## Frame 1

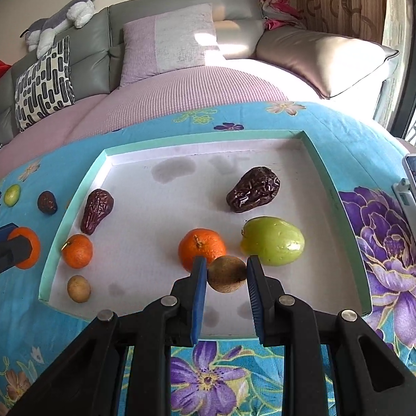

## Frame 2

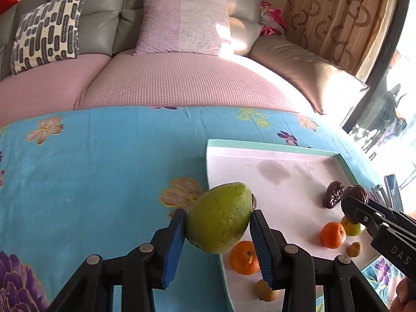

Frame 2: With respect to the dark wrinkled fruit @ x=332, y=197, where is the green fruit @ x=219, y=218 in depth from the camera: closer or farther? closer
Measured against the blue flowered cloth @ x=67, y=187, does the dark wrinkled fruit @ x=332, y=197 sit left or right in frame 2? right
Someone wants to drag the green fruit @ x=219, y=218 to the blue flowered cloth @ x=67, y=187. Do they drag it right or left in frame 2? left
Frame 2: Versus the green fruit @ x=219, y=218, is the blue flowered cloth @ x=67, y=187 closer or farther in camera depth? farther
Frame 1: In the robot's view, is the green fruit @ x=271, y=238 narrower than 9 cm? Yes.
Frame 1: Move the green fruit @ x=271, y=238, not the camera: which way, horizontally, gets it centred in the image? left
